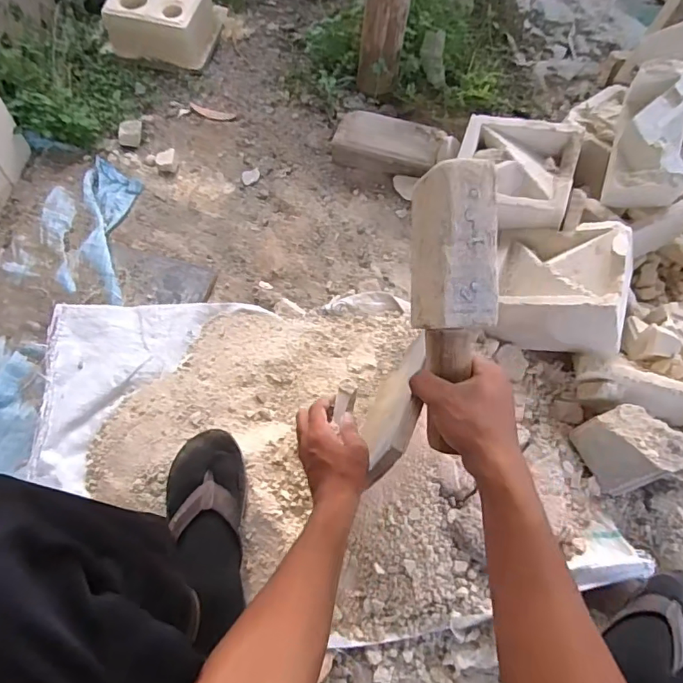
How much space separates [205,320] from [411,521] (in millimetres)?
471

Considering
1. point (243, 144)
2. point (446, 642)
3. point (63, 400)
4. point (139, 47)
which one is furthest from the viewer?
point (139, 47)

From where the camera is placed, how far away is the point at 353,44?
3.754ft

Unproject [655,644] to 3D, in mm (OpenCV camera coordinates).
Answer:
(370, 360, 597)

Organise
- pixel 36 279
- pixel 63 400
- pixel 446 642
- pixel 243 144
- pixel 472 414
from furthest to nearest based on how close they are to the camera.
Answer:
pixel 243 144
pixel 36 279
pixel 63 400
pixel 446 642
pixel 472 414

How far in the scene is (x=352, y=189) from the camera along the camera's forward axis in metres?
1.03

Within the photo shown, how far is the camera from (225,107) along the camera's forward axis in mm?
1164

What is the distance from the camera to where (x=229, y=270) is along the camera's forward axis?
36.49 inches

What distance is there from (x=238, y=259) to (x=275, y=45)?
683 millimetres

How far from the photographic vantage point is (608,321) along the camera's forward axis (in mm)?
731

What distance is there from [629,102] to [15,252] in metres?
1.11

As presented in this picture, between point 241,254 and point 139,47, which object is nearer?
point 241,254

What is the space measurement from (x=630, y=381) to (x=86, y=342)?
33.15 inches

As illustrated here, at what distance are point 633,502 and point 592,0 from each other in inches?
50.67

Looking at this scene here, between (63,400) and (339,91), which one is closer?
(63,400)

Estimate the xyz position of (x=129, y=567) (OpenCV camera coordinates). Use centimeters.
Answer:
(-14.9, 15.9, 34.0)

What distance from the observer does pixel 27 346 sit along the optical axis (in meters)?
0.80

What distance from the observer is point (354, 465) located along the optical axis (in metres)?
0.55

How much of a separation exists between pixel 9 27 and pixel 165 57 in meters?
0.31

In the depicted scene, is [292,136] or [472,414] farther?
[292,136]

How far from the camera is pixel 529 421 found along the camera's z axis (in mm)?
771

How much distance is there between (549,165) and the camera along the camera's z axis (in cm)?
95.2

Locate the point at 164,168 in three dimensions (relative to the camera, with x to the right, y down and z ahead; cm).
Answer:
(-36.6, -35.6, 104.3)
